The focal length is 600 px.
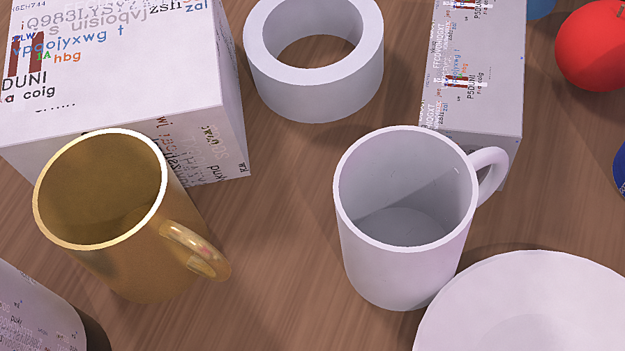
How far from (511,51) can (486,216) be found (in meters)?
0.111

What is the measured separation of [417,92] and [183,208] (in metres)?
0.209

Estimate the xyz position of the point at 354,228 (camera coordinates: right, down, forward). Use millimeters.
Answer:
(22, 27, 304)

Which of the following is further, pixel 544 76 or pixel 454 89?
pixel 544 76

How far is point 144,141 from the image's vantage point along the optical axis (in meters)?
0.350

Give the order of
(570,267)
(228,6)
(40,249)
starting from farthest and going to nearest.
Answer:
(228,6) → (40,249) → (570,267)

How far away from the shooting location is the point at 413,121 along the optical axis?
17.83 inches

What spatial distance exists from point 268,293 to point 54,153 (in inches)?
6.52

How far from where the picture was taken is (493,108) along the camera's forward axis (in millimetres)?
367

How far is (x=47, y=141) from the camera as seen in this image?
0.369 meters

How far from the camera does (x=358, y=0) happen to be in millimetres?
454

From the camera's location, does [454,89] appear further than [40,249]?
No

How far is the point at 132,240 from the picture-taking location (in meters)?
0.325

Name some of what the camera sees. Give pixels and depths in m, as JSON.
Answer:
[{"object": "box", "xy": [476, 75], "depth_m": 0.380}, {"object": "mug", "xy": [111, 203], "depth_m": 0.414}]

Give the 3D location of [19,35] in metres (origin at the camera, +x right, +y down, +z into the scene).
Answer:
(-0.203, -0.097, 0.412)

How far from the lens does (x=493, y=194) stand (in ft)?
1.368

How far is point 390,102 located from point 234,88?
121 millimetres

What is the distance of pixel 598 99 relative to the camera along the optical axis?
44.6cm
